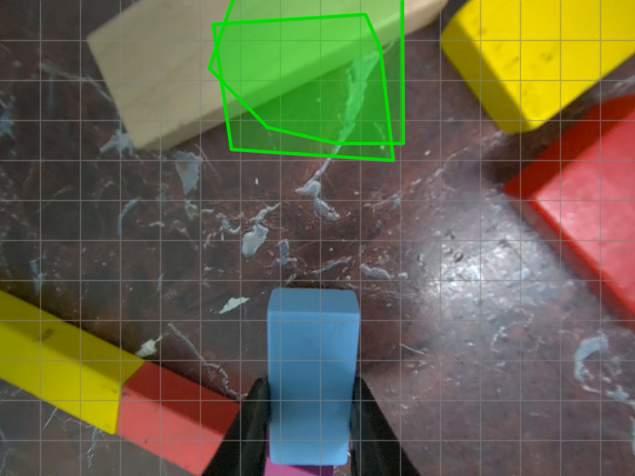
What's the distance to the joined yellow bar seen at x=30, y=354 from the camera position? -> Roughly 107 mm
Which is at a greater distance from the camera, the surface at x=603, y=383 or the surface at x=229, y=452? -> The surface at x=603, y=383
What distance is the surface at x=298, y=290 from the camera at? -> Roughly 89 mm
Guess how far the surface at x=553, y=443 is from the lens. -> Roughly 101 mm
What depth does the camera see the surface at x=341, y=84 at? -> Roughly 78 mm
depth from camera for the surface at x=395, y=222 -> Roughly 87 mm
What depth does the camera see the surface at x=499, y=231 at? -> Roughly 83 mm
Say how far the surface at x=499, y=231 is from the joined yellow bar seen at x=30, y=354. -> Roughly 184 mm
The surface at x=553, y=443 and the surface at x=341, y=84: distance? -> Roughly 139 mm
